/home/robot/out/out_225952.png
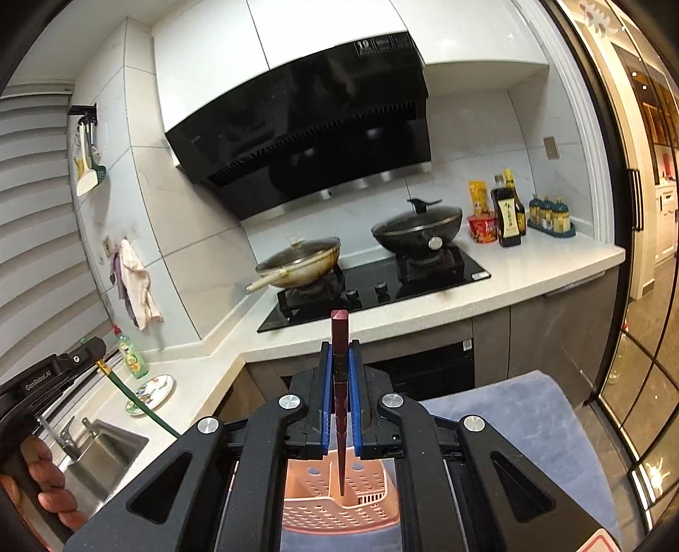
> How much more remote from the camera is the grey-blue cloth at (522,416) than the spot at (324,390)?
Around 9.2in deeper.
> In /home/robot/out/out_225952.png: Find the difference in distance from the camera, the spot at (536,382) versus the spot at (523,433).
2.9in.
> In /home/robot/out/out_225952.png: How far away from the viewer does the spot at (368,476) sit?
That's 10.5in.
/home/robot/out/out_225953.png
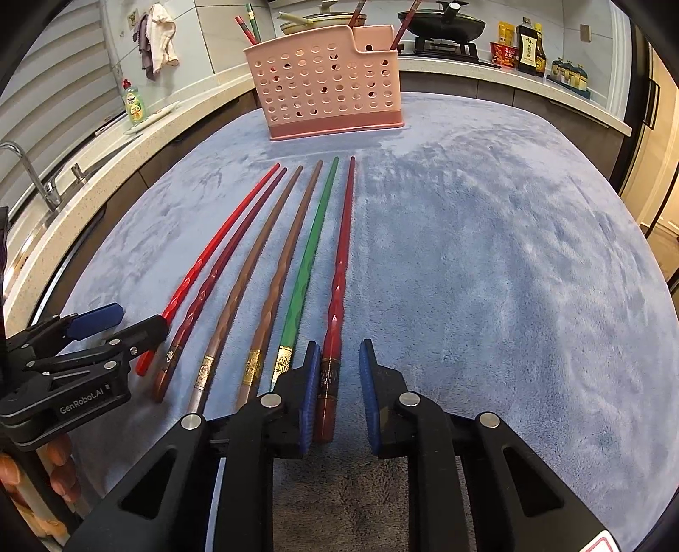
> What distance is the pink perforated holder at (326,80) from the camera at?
That's 9.5in.
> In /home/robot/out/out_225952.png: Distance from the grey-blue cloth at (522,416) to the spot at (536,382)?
Best guess: 3.3in.
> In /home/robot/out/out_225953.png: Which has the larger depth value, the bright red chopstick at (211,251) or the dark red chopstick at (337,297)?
That would be the bright red chopstick.
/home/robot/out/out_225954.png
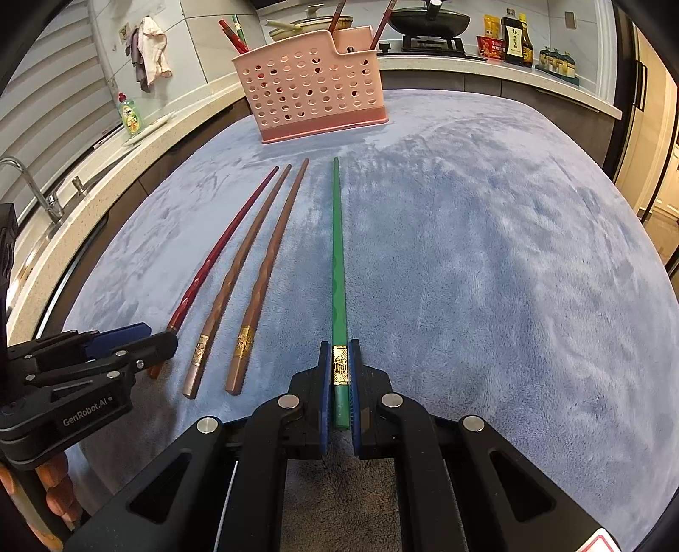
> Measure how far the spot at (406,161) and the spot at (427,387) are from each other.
Straight line: 7.8in.
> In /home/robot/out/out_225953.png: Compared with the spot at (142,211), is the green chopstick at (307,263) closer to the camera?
yes
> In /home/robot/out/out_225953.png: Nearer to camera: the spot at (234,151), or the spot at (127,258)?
Should be the spot at (127,258).
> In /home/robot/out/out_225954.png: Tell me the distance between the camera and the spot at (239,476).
It's roughly 1.7in from the lens.
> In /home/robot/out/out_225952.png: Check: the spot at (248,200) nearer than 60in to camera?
yes
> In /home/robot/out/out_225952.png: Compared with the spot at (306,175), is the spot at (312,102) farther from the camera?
no
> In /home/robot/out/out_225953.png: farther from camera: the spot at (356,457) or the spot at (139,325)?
Probably the spot at (139,325).
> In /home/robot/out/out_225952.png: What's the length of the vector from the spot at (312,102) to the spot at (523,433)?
approx 38.0in
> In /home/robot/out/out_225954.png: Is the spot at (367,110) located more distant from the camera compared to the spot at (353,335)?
yes
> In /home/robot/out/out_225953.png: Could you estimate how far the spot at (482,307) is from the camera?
5.0in from the camera.
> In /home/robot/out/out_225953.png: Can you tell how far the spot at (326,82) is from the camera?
About 9.6in.
